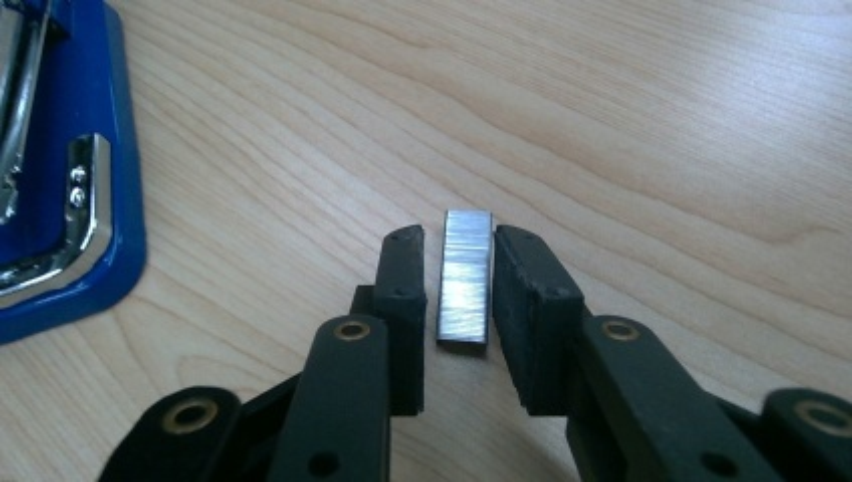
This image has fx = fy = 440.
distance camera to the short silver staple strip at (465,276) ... 10 centimetres
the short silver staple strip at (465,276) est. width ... 1 centimetre
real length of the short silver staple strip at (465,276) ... 3 centimetres
